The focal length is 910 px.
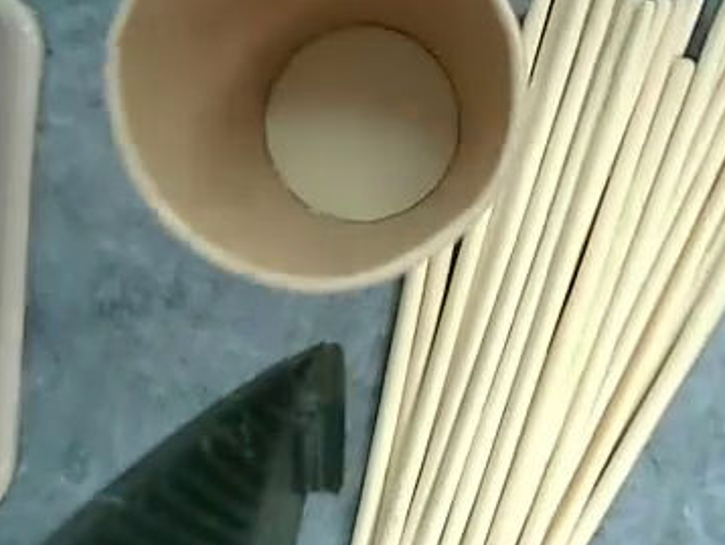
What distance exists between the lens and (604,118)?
0.242 m

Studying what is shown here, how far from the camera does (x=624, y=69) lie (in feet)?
0.792

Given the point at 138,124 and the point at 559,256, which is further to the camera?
the point at 559,256

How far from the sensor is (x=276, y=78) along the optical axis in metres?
0.248

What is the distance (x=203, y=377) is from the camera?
0.256 meters

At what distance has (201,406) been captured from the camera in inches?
10.12

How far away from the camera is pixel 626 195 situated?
0.246m

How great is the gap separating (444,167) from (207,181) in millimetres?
81

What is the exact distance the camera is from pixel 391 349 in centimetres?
25.2

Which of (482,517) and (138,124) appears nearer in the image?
(138,124)

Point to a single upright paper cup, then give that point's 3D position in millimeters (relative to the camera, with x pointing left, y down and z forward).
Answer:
(327, 88), at (10, -51, 249)

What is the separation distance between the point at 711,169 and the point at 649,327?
0.047 meters

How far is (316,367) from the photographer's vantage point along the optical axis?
123 millimetres

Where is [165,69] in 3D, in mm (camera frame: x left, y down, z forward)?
(38, -39, 178)

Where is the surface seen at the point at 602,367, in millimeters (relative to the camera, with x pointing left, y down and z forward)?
(-65, 26, 248)

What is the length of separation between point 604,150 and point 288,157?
8.6cm
